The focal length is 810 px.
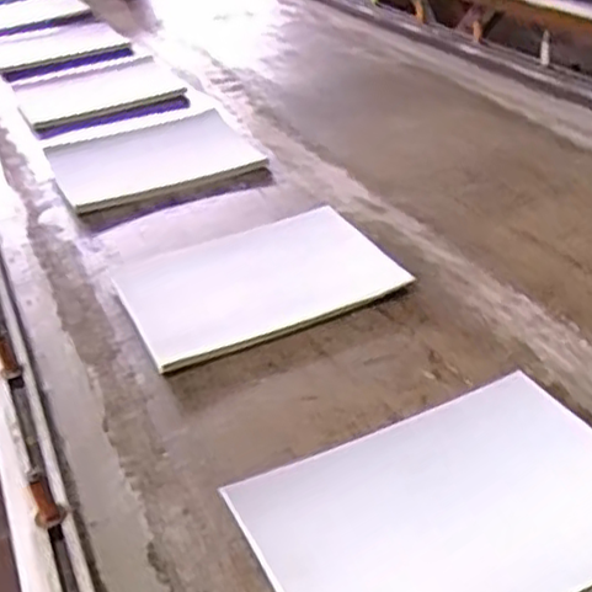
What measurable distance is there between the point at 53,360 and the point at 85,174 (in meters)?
0.54

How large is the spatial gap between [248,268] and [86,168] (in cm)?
51.5

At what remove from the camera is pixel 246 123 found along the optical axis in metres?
1.38

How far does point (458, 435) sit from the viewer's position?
2.072 ft

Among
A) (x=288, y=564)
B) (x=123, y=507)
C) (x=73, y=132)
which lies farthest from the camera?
(x=73, y=132)

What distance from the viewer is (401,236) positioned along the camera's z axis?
946 millimetres

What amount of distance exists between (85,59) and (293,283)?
1062 millimetres

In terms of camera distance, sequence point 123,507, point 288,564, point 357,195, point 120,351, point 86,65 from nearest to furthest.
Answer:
point 288,564 < point 123,507 < point 120,351 < point 357,195 < point 86,65

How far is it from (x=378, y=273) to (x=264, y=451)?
0.26 m

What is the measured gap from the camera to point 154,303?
84.9 centimetres

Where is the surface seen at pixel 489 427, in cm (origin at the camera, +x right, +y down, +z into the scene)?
(15.4, 10.5, 63.6)

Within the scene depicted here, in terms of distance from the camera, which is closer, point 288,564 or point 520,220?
point 288,564

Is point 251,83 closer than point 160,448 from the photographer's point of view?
No

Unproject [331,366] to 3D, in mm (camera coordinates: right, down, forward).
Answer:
(33, 64, 738)

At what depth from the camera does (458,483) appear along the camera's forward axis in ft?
1.92

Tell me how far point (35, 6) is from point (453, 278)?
6.825 ft

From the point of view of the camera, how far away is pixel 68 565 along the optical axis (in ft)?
1.82

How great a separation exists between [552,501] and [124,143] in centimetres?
95.1

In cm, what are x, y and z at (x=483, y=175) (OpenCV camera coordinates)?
(24.6, -15.9, 105.5)

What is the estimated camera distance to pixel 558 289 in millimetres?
798

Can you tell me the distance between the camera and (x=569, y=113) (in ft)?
3.94

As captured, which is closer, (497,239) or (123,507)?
(123,507)

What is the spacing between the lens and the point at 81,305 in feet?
2.86
